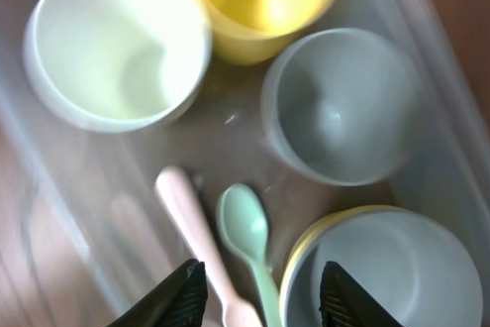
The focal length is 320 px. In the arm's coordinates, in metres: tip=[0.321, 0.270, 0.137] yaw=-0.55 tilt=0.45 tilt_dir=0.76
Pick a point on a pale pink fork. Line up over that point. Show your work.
Pale pink fork: pixel (175, 191)
Going straight down, the gripper lands at: (236, 217)
Offset right in the picture ≈ -0.044 m
Offset up in the picture ≈ 0.019 m
Picture right, in the arm's axes = (cos(yaw), sin(yaw)) = (cos(-0.55), sin(-0.55)) = (0.853, -0.523)
Picture up, in the arm's axes = (-sin(yaw), cos(yaw)) = (0.523, 0.853)
Move = offset right × picture right + offset up × picture up = -0.044 × (0.853, -0.523) + 0.019 × (0.523, 0.853) = (-0.028, 0.039) m
Goal = tip + move = (0.321, 0.270) + (-0.028, 0.039) = (0.293, 0.309) m
Distance to move = √((-0.028)² + 0.039²) = 0.048 m
Lined up before moving (within 0.02 m)? 0.048 ≥ 0.02, so no
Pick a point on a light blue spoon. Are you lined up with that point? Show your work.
Light blue spoon: pixel (244, 229)
Going straight down, the gripper lands at: (236, 217)
Offset right in the picture ≈ 0.006 m
Offset up in the picture ≈ -0.009 m
Picture right, in the arm's axes = (cos(yaw), sin(yaw)) = (cos(-0.55), sin(-0.55)) = (0.853, -0.523)
Picture up, in the arm's axes = (-sin(yaw), cos(yaw)) = (0.523, 0.853)
Move = offset right × picture right + offset up × picture up = 0.006 × (0.853, -0.523) + (-0.009) × (0.523, 0.853) = (0.000, -0.011) m
Goal = tip + move = (0.321, 0.270) + (0.000, -0.011) = (0.321, 0.259) m
Distance to move = √(0.000² + (-0.011)²) = 0.011 m
Lined up (within 0.02 m)? 0.011 < 0.02, so yes
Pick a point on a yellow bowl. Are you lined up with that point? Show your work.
Yellow bowl: pixel (249, 46)
Going straight down, the gripper lands at: (236, 217)
Offset right in the picture ≈ 0.003 m
Offset up in the picture ≈ 0.097 m
Picture right, in the arm's axes = (cos(yaw), sin(yaw)) = (cos(-0.55), sin(-0.55)) = (0.853, -0.523)
Picture up, in the arm's axes = (-sin(yaw), cos(yaw)) = (0.523, 0.853)
Move = offset right × picture right + offset up × picture up = 0.003 × (0.853, -0.523) + 0.097 × (0.523, 0.853) = (0.053, 0.081) m
Goal = tip + move = (0.321, 0.270) + (0.053, 0.081) = (0.374, 0.351) m
Distance to move = √(0.053² + 0.081²) = 0.097 m
Lined up (within 0.02 m)? 0.097 ≥ 0.02, so no
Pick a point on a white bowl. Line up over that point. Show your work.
White bowl: pixel (118, 48)
Going straight down, the gripper lands at: (236, 217)
Offset right in the picture ≈ -0.061 m
Offset up in the picture ≈ 0.092 m
Picture right, in the arm's axes = (cos(yaw), sin(yaw)) = (cos(-0.55), sin(-0.55)) = (0.853, -0.523)
Picture up, in the arm's axes = (-sin(yaw), cos(yaw)) = (0.523, 0.853)
Move = offset right × picture right + offset up × picture up = -0.061 × (0.853, -0.523) + 0.092 × (0.523, 0.853) = (-0.004, 0.110) m
Goal = tip + move = (0.321, 0.270) + (-0.004, 0.110) = (0.317, 0.380) m
Distance to move = √((-0.004)² + 0.110²) = 0.110 m
Lined up before moving (within 0.02 m)? 0.110 ≥ 0.02, so no
